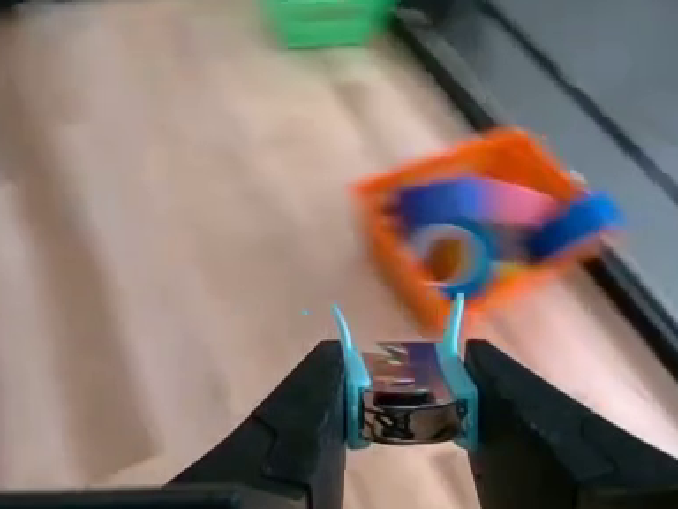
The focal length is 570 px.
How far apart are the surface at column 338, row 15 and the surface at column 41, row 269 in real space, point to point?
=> The distance is about 33.7 centimeters.
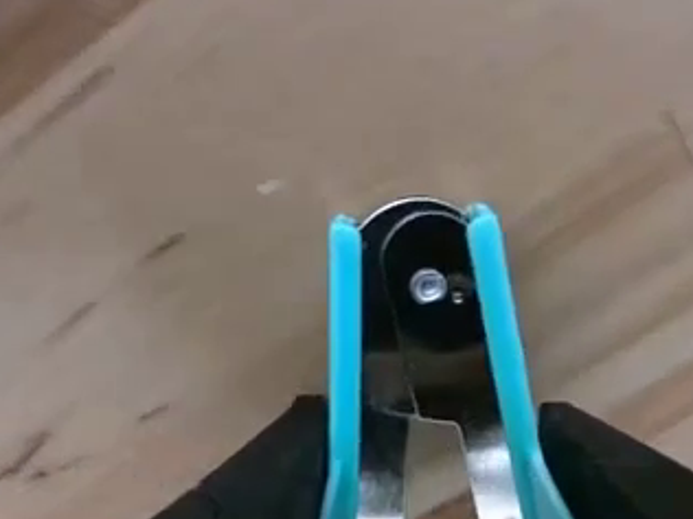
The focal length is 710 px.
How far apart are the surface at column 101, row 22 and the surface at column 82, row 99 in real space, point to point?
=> The distance is about 0.9 centimeters.
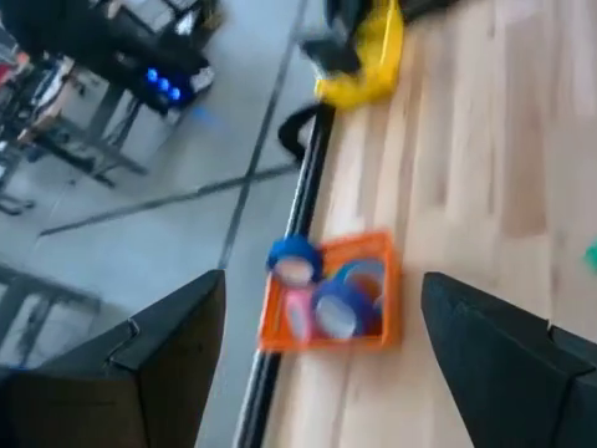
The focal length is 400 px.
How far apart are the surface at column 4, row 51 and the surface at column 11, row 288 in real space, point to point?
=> The distance is about 260.3 centimeters.
